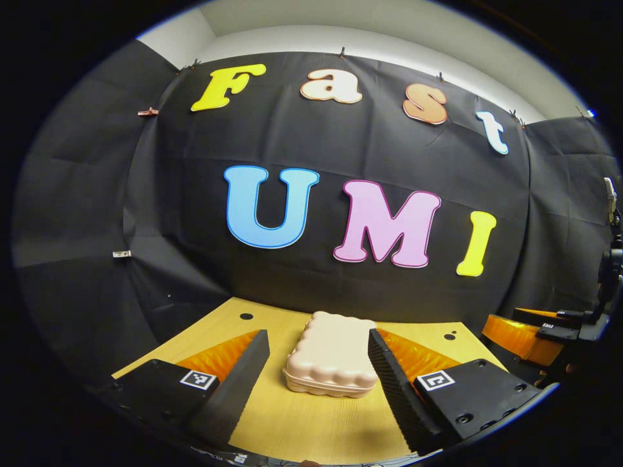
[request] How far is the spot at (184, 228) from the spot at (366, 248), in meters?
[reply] 0.697 m
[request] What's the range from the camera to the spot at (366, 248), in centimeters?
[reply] 67.6 cm
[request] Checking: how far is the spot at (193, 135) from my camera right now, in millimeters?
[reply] 641 mm
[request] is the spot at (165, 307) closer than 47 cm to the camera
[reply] no
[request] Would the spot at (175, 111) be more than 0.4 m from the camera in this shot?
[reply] yes
